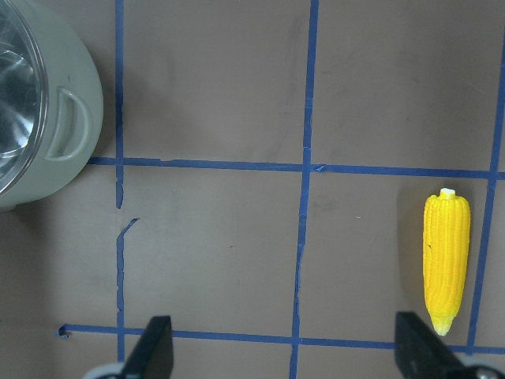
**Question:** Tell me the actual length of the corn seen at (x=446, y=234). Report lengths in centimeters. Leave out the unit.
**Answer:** 18.8

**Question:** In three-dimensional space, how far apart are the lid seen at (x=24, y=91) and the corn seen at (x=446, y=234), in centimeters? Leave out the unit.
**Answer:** 51.9

